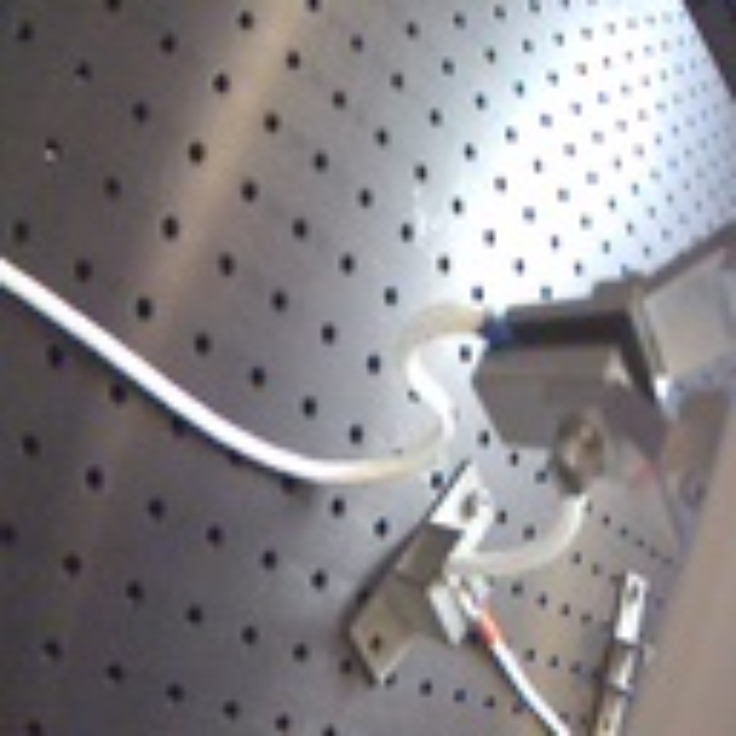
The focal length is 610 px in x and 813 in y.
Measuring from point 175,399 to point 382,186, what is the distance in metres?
0.118

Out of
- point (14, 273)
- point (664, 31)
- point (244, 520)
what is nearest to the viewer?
point (14, 273)

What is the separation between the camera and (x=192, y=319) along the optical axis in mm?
217

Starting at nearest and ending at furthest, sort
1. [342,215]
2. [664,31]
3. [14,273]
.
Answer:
[14,273] → [342,215] → [664,31]

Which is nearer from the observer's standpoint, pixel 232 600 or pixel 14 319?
pixel 14 319

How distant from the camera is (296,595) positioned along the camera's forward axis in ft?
0.789

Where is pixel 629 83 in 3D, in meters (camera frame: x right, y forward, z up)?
(0.186, 0.393, 0.158)

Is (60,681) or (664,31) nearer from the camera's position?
(60,681)

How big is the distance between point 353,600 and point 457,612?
45 millimetres

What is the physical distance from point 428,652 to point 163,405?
0.155 metres

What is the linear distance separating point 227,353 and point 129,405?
41 mm

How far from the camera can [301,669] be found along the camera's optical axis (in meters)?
0.241

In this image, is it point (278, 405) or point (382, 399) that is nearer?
point (278, 405)

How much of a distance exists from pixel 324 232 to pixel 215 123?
0.188ft

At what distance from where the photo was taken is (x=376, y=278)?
26.4 cm

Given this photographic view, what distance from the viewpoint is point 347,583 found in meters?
0.255

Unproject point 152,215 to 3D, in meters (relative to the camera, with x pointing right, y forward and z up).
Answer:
(-0.080, 0.207, 0.043)

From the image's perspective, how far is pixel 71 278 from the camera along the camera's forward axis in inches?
7.51

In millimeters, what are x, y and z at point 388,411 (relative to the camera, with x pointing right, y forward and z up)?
(6, 267, -13)

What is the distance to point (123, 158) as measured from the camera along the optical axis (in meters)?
0.201

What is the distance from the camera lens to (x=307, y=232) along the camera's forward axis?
0.245 meters

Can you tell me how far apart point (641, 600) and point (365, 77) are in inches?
12.49

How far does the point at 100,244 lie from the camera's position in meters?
0.196
